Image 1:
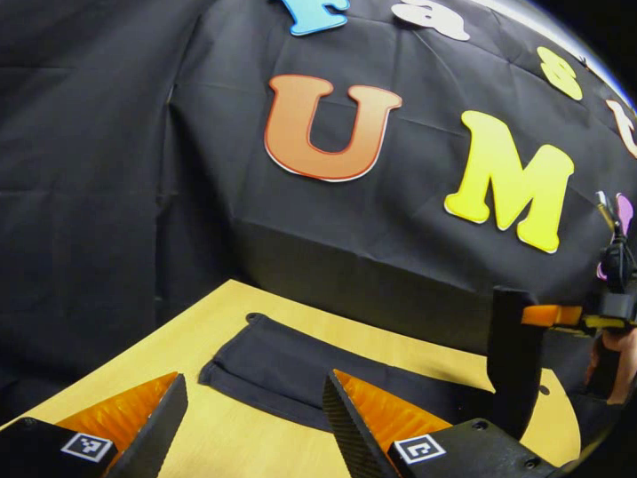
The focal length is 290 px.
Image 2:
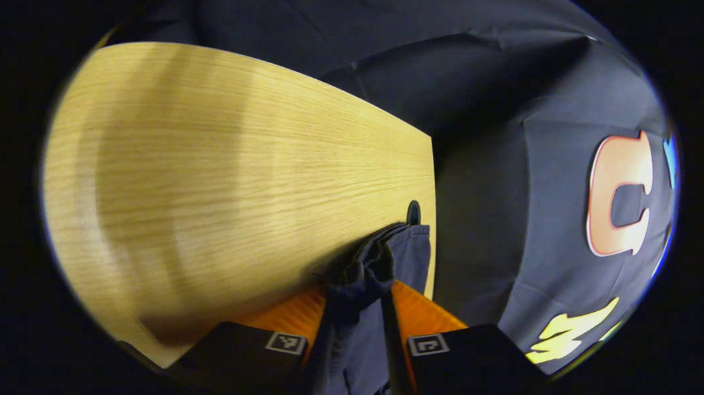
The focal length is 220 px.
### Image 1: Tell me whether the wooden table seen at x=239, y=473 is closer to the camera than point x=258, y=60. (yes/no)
Yes

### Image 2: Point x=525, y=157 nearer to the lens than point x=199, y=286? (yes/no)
No

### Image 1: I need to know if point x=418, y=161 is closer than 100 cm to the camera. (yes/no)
Yes

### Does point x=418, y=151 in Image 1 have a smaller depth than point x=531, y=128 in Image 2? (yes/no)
No

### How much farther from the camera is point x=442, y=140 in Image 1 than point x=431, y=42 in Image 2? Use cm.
28.2 cm

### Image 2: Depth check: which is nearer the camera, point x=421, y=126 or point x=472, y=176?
Point x=472, y=176

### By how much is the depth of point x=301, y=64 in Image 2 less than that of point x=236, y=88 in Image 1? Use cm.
24.3 cm

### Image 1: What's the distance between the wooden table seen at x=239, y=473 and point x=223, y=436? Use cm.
About 6.3 cm

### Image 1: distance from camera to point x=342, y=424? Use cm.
About 10.1 cm

